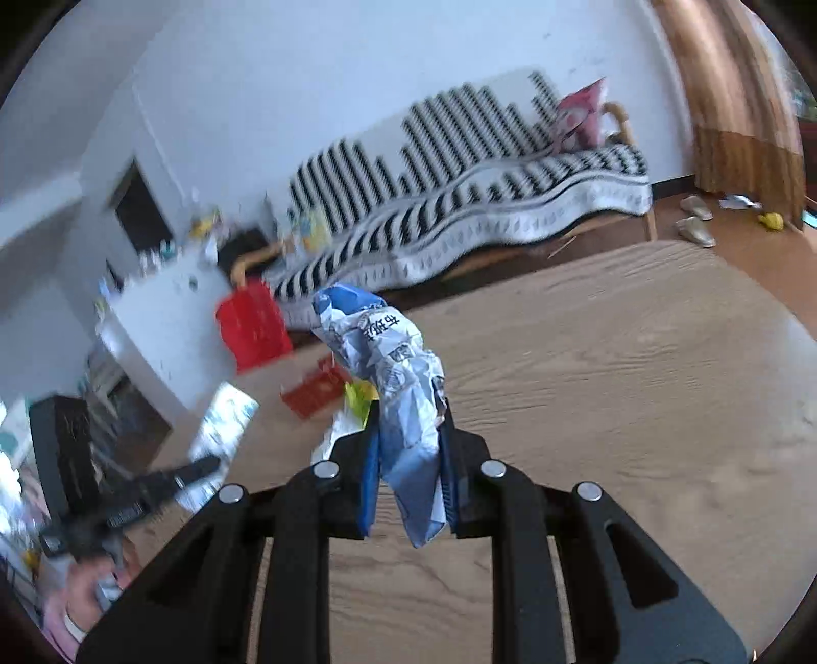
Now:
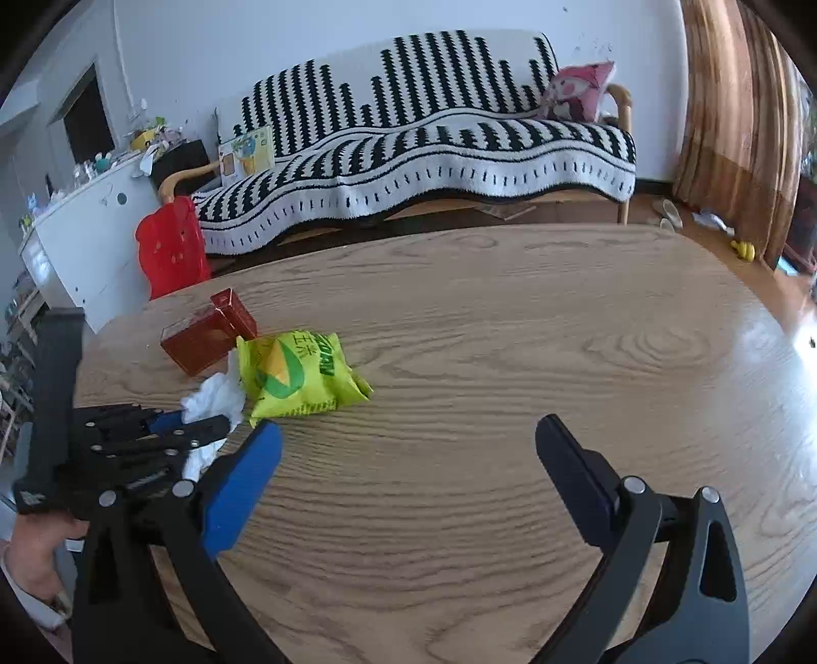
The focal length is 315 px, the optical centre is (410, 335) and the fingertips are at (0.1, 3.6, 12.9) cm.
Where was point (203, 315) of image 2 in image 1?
[314, 375]
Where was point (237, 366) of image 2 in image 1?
[348, 403]
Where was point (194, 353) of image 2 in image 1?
[308, 401]
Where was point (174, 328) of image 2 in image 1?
[290, 385]
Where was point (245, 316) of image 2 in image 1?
[344, 371]
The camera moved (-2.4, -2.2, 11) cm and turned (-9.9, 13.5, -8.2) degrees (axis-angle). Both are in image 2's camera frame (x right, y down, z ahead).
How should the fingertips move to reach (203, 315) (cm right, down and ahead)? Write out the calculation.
In image 1: (314, 375)
Lens distortion: too large to triangulate
Depth ≈ 23.7 cm
Right of the camera ≈ -18.4 cm
Down from the camera ≈ -1.7 cm
Offset = (right, down, depth) - fingertips = (-18.4, -1.7, 23.7) - (0.1, 3.6, 12.9) = (-18.5, -5.3, 10.8) cm
Would the fingertips close on that exact spot? no
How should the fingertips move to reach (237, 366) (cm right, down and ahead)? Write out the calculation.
In image 1: (348, 403)
Lens distortion: too large to triangulate
Depth ≈ 21.7 cm
Right of the camera ≈ -13.4 cm
Down from the camera ≈ 2.5 cm
Offset = (right, down, depth) - fingertips = (-13.4, 2.5, 21.7) - (0.1, 3.6, 12.9) = (-13.5, -1.1, 8.8) cm
Would the fingertips close on that exact spot? no
